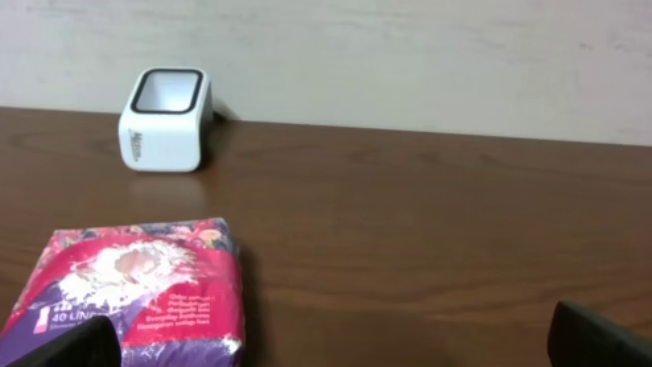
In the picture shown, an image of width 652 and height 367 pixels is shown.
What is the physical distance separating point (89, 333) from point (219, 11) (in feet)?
1.77

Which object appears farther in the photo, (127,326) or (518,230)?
(518,230)

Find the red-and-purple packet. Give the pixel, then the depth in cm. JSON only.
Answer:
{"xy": [136, 305], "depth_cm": 23.3}

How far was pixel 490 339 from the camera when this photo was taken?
0.978ft

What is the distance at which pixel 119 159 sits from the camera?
508mm

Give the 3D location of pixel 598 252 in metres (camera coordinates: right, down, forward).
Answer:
(0.249, 0.063, 0.388)

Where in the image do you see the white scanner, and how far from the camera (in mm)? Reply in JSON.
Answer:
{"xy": [165, 119], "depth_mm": 460}

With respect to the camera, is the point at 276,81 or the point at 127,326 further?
the point at 276,81

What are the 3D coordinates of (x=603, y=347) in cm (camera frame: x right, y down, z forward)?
(5.1, 3.0, 7.7)

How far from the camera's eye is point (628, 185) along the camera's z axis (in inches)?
19.64

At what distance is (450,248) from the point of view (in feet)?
1.26

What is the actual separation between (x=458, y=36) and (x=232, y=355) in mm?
475

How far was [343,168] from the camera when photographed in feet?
1.67

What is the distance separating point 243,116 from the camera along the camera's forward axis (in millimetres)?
621

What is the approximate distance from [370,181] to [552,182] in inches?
8.45

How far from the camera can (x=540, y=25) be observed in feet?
1.74

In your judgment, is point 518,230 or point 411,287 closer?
point 411,287

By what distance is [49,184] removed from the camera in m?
0.46

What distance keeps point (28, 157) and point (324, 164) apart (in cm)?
35.2
